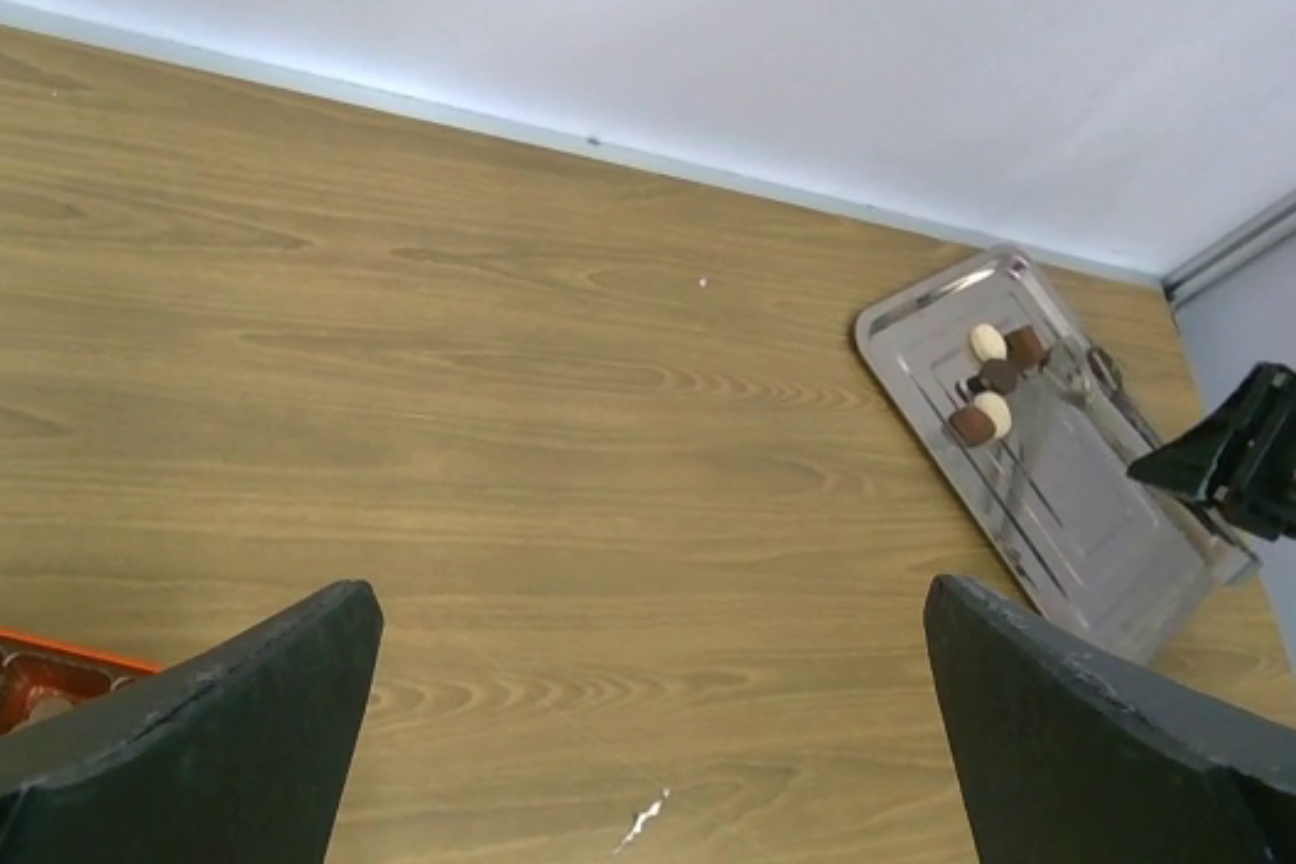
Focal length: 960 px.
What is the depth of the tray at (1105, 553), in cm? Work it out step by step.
Actual size ≈ 35.2 cm
Edges: (928, 280), (1177, 627)
Size in the image = √((1177 - 928)² + (627 - 280)²) = 427 px
Distance from the camera = focal length · actual size / size in the image = 960 · 35.2 / 427 = 79.1 cm
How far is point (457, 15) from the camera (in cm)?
62.5
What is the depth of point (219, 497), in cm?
51.3
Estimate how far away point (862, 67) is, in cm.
70.3
